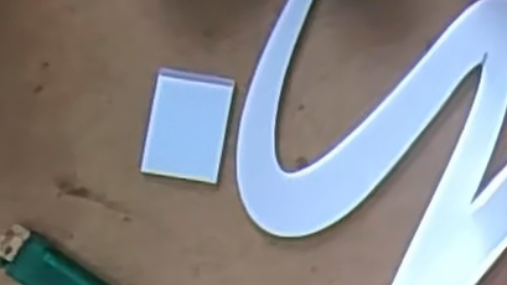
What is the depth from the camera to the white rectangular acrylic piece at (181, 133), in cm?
48.1
